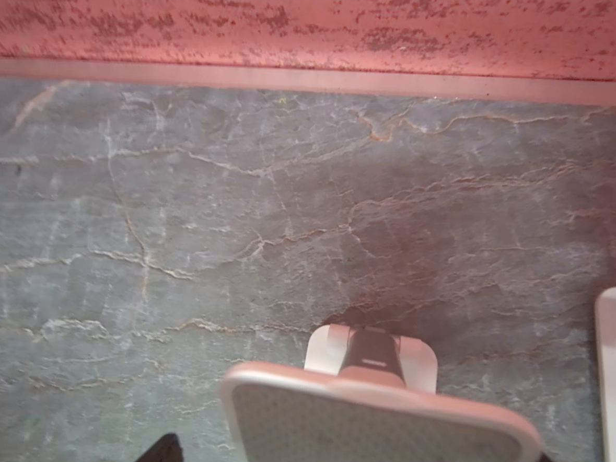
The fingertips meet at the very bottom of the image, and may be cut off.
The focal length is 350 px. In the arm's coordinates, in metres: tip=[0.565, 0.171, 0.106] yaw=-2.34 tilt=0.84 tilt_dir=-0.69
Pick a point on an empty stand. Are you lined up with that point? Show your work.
Empty stand: at (382, 440)
Where the gripper would land, going straight down: (332, 456)
Offset right in the picture: about 0.013 m
Offset up in the picture: about 0.005 m
Picture right, in the arm's axes = (cos(yaw), sin(yaw)) = (cos(-2.34), sin(-2.34)) = (-0.696, -0.718)
Picture up, in the arm's axes = (-sin(yaw), cos(yaw)) = (0.718, -0.696)
Move = offset right * picture right + offset up * picture up = 0.013 * (-0.696, -0.718) + 0.005 * (0.718, -0.696) = (-0.005, -0.013) m
Target = tip + move = (0.565, 0.171) + (-0.005, -0.013) = (0.560, 0.158) m
Length of the move = sqrt((-0.005)^2 + (-0.013)^2) = 0.014 m
Lined up (within 0.02 m)? 0.014 < 0.02, so yes
